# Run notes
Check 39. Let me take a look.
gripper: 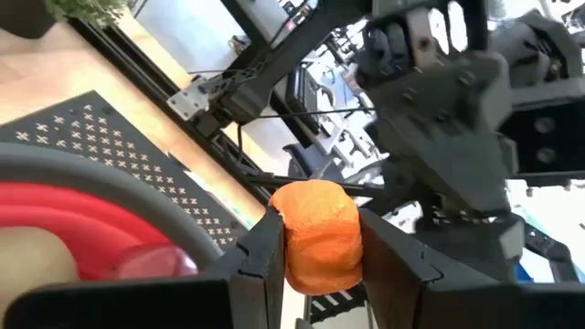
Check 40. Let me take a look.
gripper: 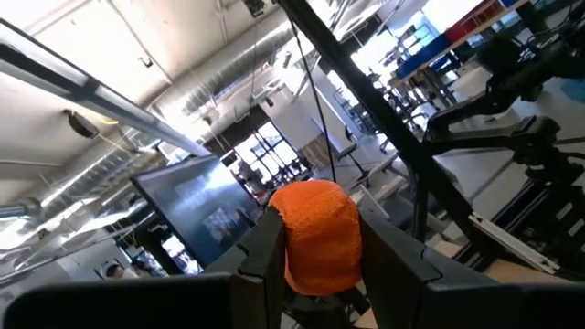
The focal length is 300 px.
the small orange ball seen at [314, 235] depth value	9.2 cm
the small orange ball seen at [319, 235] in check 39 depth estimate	9.2 cm
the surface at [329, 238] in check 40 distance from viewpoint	9.3 cm
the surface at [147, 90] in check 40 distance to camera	387.5 cm
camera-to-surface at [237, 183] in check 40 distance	158.4 cm
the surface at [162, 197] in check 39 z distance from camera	16.8 cm
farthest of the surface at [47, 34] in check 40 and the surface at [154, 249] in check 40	the surface at [47, 34] in check 40
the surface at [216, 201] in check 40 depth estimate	124.6 cm
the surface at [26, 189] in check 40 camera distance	407.2 cm
